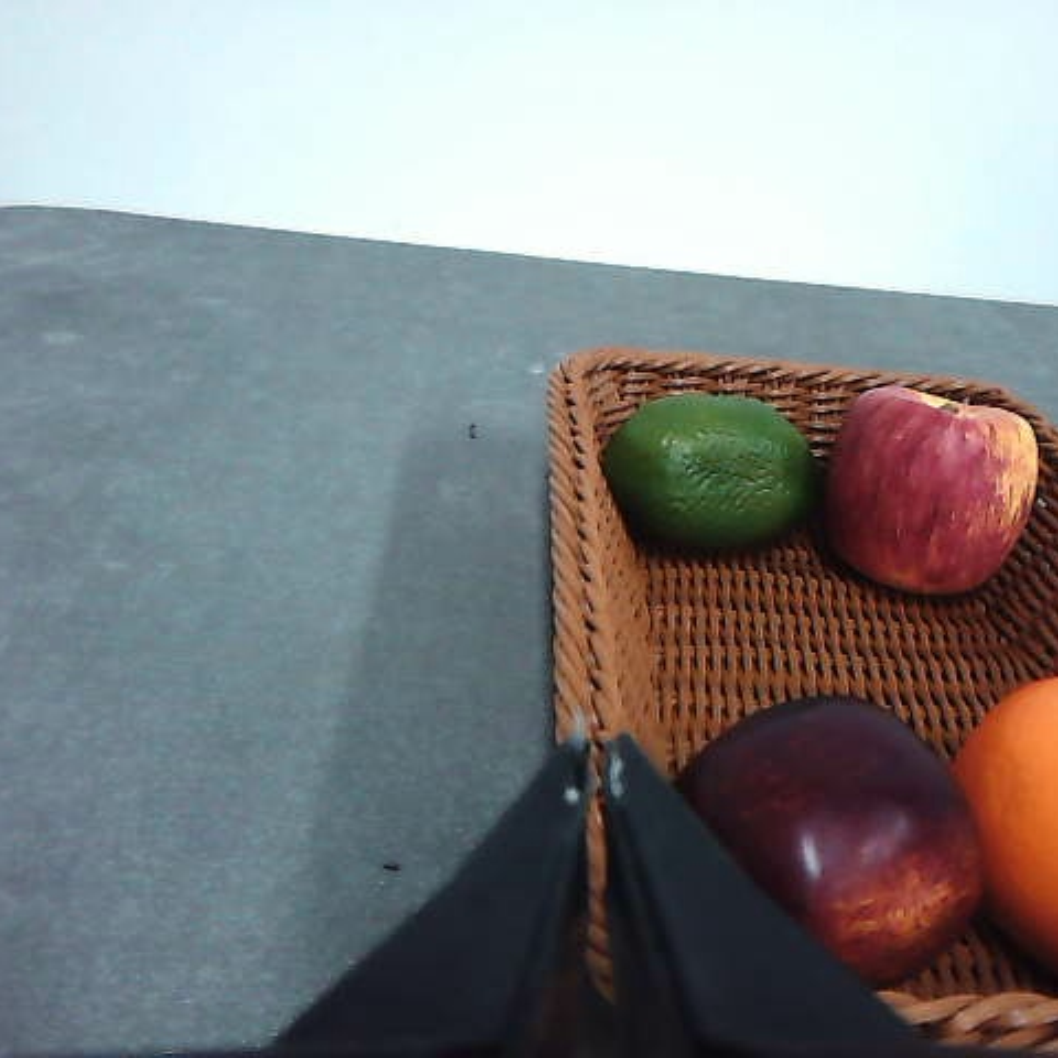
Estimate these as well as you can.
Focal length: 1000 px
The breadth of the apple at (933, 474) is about 2.7 inches.
